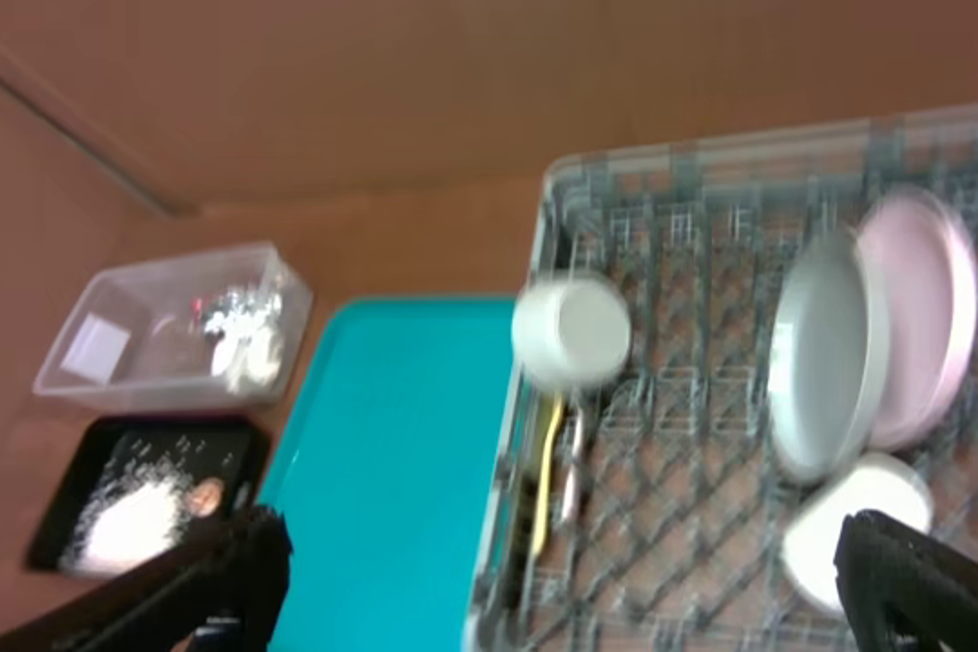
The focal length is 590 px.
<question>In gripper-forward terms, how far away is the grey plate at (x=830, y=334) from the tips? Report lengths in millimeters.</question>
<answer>Approx. 347mm.</answer>
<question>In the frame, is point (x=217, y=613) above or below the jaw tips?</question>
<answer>Below.</answer>
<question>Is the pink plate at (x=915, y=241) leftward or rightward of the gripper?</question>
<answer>Right.</answer>
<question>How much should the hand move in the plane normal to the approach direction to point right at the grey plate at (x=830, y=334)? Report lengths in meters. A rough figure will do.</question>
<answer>0.21m to the right, then 0.13m down.</answer>
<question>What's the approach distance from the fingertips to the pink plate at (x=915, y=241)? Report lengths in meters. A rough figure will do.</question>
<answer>Approx. 0.35m.</answer>
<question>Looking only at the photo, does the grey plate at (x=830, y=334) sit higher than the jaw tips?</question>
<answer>Yes.</answer>
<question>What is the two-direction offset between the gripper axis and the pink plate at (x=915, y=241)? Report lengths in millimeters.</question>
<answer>259mm to the right, then 53mm down.</answer>
